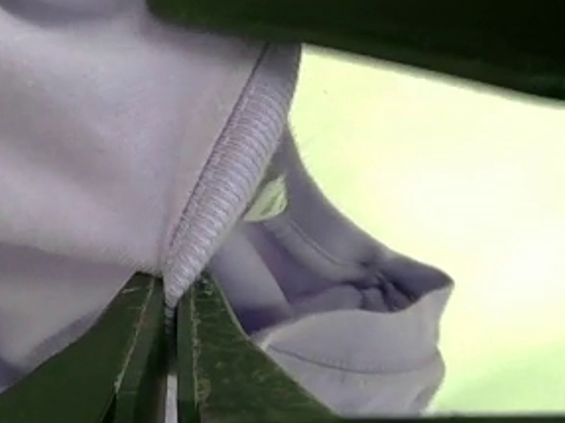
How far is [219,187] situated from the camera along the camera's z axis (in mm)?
148

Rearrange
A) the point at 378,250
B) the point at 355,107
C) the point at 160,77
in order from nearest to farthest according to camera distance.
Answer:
the point at 160,77, the point at 378,250, the point at 355,107

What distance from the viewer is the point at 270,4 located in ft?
0.43

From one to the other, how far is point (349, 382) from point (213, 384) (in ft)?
0.53

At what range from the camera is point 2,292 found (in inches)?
7.53

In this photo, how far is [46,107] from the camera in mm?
156

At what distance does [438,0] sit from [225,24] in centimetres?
3.8

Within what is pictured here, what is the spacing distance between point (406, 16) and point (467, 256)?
0.26m

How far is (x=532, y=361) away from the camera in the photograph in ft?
1.21

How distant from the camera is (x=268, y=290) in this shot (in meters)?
0.24

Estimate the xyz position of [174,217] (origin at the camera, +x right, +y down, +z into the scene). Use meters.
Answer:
(-0.021, 0.001, 0.146)

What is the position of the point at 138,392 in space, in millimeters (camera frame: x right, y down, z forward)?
(-18, 22, 93)

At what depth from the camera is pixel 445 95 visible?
365 millimetres

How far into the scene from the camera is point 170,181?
5.97 inches

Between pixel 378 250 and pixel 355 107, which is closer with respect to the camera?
pixel 378 250

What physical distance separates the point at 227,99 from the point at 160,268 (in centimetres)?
3.7

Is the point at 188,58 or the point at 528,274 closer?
the point at 188,58

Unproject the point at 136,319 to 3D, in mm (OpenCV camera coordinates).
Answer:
(-22, 16, 112)

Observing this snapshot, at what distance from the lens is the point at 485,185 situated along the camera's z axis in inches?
14.48

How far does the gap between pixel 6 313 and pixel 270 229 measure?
0.09 meters

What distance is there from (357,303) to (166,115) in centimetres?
12.4

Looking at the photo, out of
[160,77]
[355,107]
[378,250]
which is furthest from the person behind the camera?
[355,107]

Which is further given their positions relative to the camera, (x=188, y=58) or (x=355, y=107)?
(x=355, y=107)
